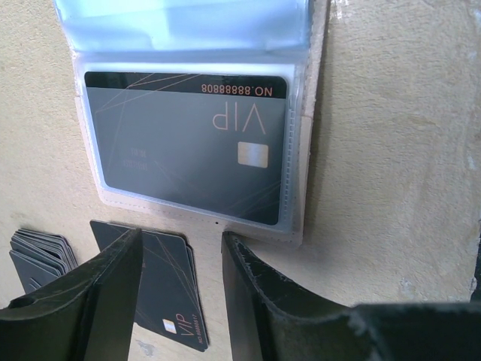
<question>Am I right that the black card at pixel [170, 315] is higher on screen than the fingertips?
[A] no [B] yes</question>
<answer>A</answer>
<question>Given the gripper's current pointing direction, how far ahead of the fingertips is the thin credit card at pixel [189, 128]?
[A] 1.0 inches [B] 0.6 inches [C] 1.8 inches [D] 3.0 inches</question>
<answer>B</answer>
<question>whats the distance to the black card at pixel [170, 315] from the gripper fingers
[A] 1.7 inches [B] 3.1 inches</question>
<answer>B</answer>
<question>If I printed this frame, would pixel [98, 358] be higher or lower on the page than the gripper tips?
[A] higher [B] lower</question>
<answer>B</answer>
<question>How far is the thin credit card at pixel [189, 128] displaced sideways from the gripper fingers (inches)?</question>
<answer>0.2 inches right</answer>
